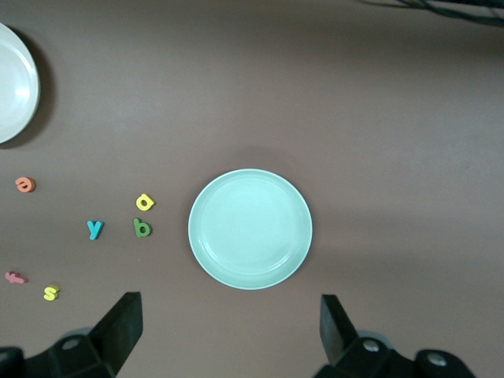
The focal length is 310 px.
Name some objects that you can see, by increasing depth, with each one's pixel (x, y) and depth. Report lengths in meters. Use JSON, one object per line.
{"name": "white plate", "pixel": [19, 78], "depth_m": 0.486}
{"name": "turquoise plate", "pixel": [249, 229], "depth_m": 0.509}
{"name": "pink toy letter", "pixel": [11, 276], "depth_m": 0.530}

